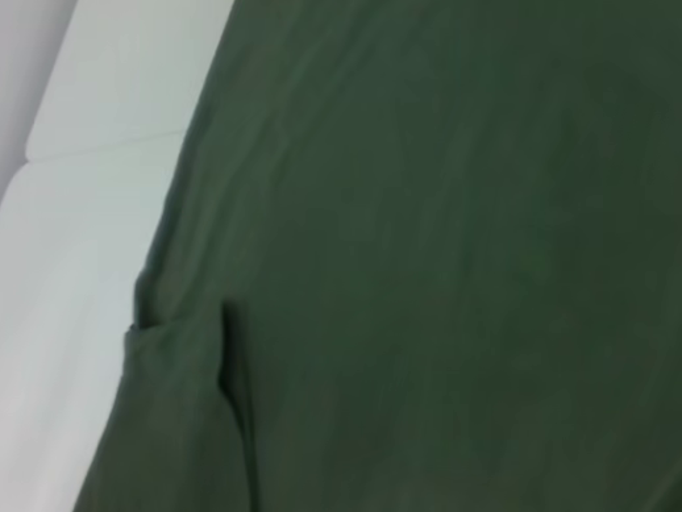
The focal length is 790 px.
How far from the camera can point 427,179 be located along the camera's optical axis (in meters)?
0.397

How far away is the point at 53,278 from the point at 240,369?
0.263 m

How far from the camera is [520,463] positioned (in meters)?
0.309

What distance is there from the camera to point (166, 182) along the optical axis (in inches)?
22.54

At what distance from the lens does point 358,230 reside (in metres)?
0.417

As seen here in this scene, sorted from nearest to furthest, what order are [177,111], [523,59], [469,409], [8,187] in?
1. [469,409]
2. [523,59]
3. [177,111]
4. [8,187]

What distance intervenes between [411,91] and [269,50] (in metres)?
0.148

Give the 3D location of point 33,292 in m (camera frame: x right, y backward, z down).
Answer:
(-0.245, -0.647, 0.029)

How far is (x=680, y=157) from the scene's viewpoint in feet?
1.017

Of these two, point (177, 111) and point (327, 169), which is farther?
point (177, 111)

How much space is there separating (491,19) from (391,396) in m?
0.198

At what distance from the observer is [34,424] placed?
57.0cm

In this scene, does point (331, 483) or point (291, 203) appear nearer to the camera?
point (331, 483)

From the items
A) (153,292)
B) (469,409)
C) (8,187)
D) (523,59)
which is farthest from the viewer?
(8,187)

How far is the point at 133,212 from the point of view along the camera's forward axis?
58.9cm

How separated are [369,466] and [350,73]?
0.231 m

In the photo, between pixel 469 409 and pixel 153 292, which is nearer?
pixel 469 409

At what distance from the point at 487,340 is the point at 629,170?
91mm

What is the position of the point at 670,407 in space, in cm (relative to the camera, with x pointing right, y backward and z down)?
(11.5, -27.8, 5.3)

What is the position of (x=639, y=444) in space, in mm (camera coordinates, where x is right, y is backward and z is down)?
(105, -281, 66)

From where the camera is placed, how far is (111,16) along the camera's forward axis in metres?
0.745

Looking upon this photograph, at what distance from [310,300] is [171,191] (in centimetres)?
17.3

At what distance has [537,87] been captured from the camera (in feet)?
1.217
